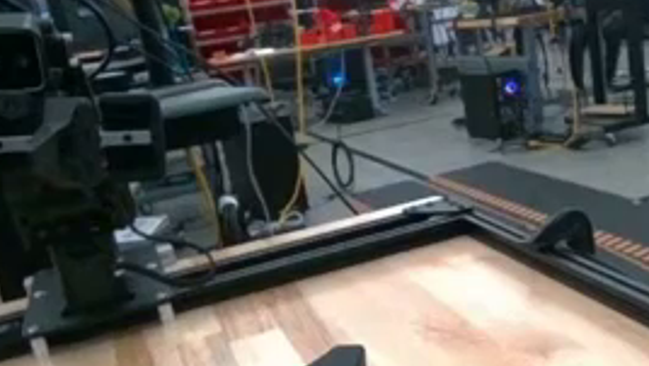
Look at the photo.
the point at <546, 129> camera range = 578cm
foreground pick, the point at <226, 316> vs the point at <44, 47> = The point at <44, 47>
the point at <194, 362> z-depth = 66cm
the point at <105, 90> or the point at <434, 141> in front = The point at <105, 90>
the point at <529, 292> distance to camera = 66cm
